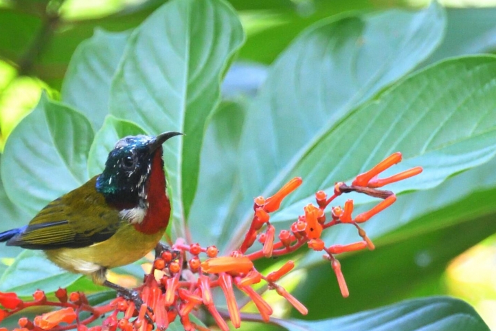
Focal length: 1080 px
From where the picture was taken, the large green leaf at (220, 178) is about 456 millimetres away.
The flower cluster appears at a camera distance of 332 millimetres.
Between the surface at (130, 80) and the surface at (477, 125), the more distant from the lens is the surface at (130, 80).
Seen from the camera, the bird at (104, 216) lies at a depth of 393 millimetres.
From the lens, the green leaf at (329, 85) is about 418 millimetres away.
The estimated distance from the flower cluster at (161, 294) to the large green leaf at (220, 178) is 134 millimetres.
